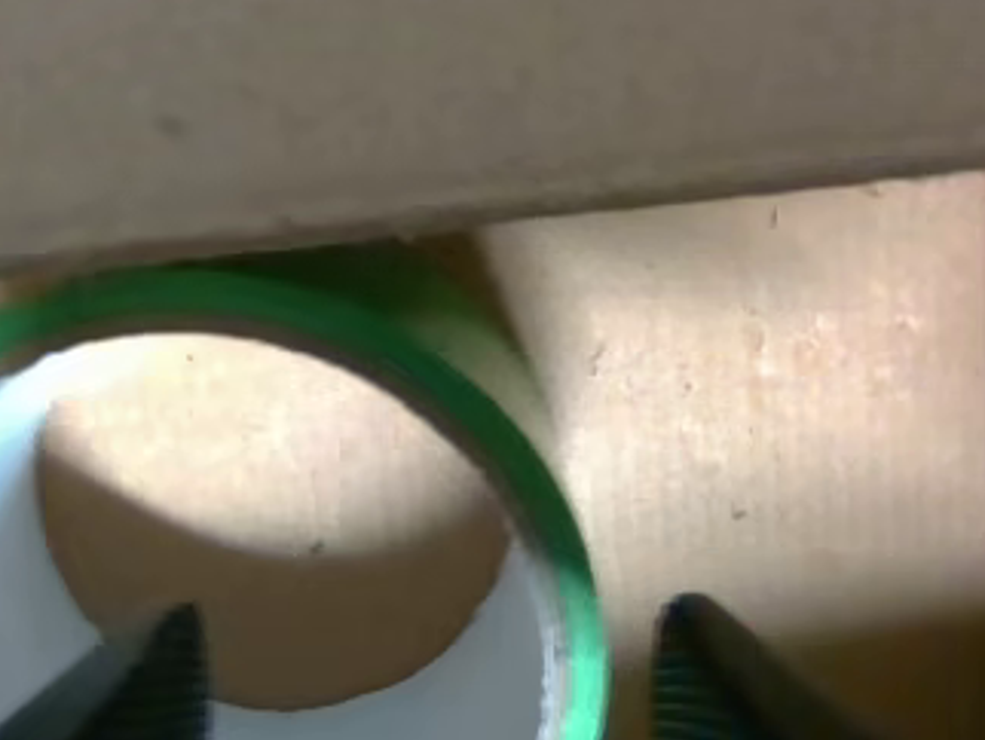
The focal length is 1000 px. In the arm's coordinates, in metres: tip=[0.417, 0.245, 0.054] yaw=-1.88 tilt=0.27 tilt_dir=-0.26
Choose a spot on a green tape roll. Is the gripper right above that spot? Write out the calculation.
Green tape roll: pixel (359, 310)
Where the gripper would land: (435, 465)
Offset right in the image ≈ -0.007 m
Offset up in the image ≈ 0.034 m
Image right, in the arm's axes = (cos(yaw), sin(yaw)) = (cos(-1.88), sin(-1.88)) = (-0.304, -0.953)
Image up, in the arm's axes = (-sin(yaw), cos(yaw)) = (0.953, -0.304)
Move = offset right × image right + offset up × image up = -0.007 × (-0.304, -0.953) + 0.034 × (0.953, -0.304) = (0.035, -0.004) m
Target = tip + move = (0.417, 0.245) + (0.035, -0.004) = (0.452, 0.241) m
Distance to move = √(0.035² + (-0.004)²) = 0.035 m
Lined up (within 0.02 m)? 0.035 ≥ 0.02, so no
